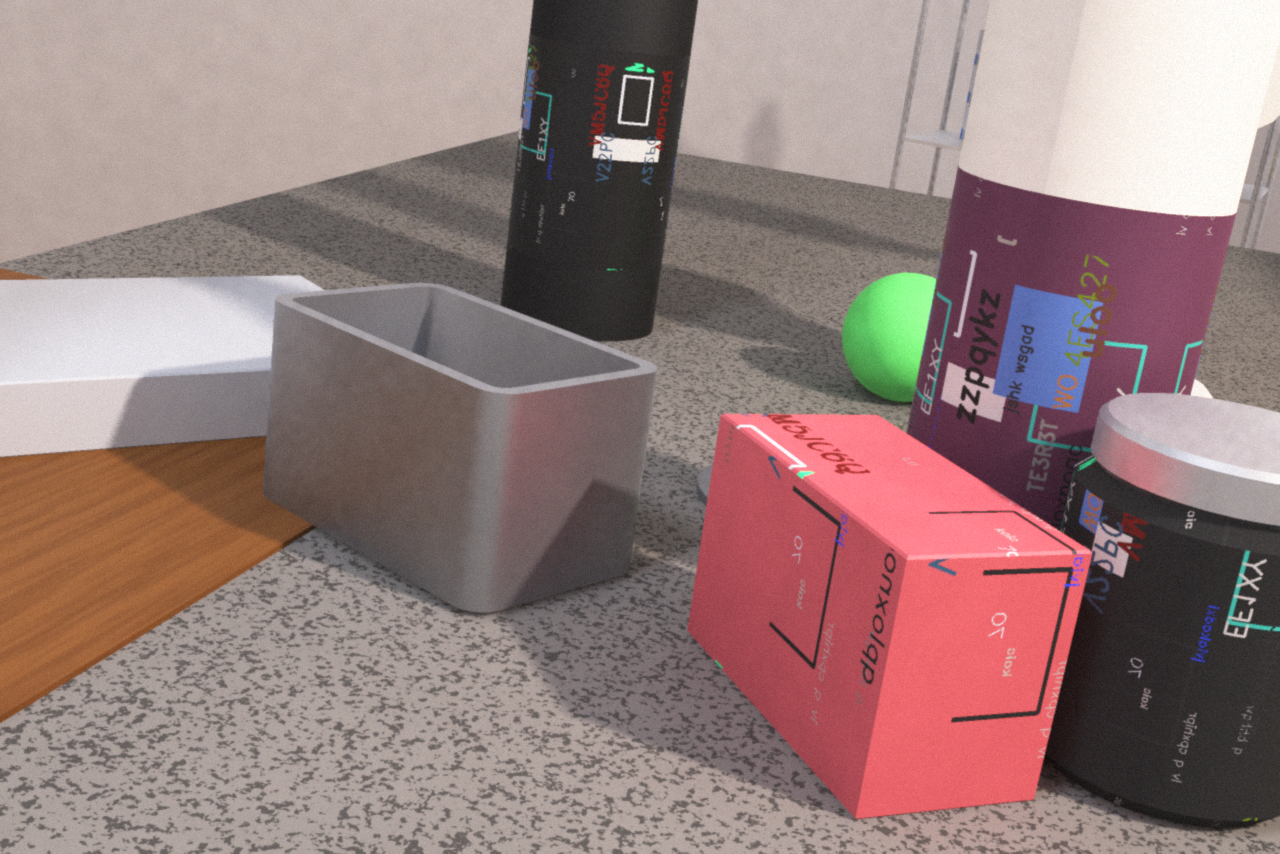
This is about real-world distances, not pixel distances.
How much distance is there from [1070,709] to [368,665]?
0.20 meters

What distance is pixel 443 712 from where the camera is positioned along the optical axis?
0.43 meters

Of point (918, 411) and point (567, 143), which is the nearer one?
point (918, 411)

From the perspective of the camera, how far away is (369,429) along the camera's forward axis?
0.51 meters

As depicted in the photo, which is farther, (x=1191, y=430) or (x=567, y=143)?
(x=567, y=143)

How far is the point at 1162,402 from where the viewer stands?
0.45 metres

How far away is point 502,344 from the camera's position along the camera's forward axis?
57.2 cm

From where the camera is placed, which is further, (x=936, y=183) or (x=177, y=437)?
(x=936, y=183)

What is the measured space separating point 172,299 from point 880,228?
78.2 centimetres

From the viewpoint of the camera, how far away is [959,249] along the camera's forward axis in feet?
1.63

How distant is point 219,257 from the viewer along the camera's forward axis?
36.14 inches

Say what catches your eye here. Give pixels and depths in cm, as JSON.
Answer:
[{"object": "bin", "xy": [457, 441], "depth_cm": 48.4}]

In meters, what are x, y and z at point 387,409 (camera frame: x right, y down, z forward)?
(-0.082, -0.006, 0.506)

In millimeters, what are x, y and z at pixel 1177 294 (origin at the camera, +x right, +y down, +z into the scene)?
(164, -40, 473)

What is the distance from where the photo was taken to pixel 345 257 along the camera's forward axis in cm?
96.2

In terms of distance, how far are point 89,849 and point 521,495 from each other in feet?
0.58

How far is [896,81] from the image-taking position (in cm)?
433.0

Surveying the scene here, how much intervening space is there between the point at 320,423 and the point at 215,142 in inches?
136.69
